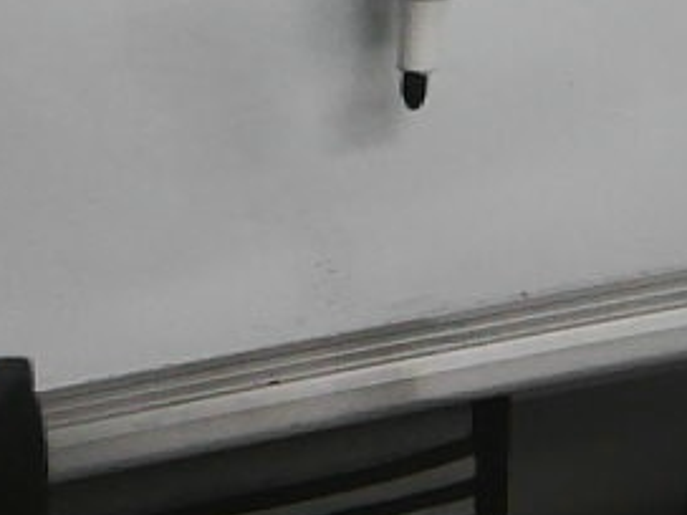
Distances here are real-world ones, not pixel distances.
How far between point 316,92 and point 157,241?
1.65 inches

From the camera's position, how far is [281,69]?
0.224 metres

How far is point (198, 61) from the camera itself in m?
0.221

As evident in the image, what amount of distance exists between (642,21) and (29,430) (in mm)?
156

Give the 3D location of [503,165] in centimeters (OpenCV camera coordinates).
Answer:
(3.1, -1.8, 24.0)

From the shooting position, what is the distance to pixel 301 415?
0.842 ft

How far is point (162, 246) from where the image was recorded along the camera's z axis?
23.9 centimetres

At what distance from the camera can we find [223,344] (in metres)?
0.251

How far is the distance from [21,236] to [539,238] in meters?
0.100

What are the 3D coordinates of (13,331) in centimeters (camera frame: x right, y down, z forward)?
(-6.3, 1.4, 24.3)

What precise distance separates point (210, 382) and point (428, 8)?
0.095 m

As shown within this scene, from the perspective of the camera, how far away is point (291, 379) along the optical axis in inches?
10.06

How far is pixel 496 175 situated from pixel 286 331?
2.05 inches

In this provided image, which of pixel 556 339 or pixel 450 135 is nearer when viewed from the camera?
pixel 450 135

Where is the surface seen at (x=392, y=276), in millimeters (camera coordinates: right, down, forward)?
(10, 4, 249)

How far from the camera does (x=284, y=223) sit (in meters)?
0.240

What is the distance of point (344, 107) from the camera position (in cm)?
22.9

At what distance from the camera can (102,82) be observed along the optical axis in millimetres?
221
